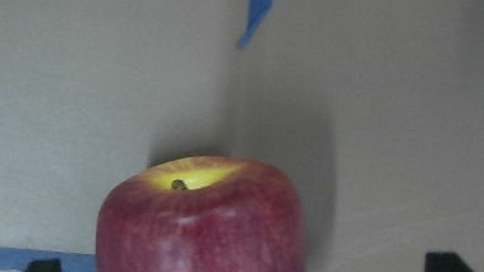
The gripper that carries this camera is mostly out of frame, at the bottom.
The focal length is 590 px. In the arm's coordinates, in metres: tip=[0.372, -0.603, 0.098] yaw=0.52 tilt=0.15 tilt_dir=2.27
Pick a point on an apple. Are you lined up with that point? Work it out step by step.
Apple: at (199, 234)
Spot straight below the gripper: (235, 234)
Gap right in the picture ~ -0.011 m
Gap up in the picture ~ 0.001 m
Picture right, in the arm's axes = (cos(yaw), sin(yaw)) = (cos(0.52), sin(0.52)) = (0.868, 0.497)
Picture up, in the arm's axes = (-sin(yaw), cos(yaw)) = (-0.497, 0.868)
Move = gap right * picture right + gap up * picture up = -0.011 * (0.868, 0.497) + 0.001 * (-0.497, 0.868) = (-0.010, -0.005) m
New position = tip + move = (0.372, -0.603) + (-0.010, -0.005) = (0.362, -0.608) m
Distance to move = sqrt((-0.010)**2 + (-0.005)**2) = 0.011 m
Lined up (within 0.02 m)? 0.011 < 0.02, so yes
